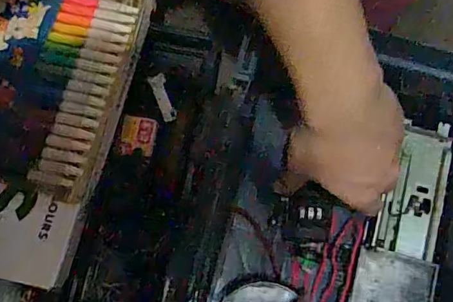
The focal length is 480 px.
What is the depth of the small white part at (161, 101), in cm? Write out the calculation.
Edges: (155, 75), (171, 122)
Physical size ≈ 5.2 cm
Apparent size = √((171 − 155)² + (122 − 75)²) = 50 px
Depth = focal length × physical size ÷ apparent size = 480 × 5.2 ÷ 50 = 49.9 cm
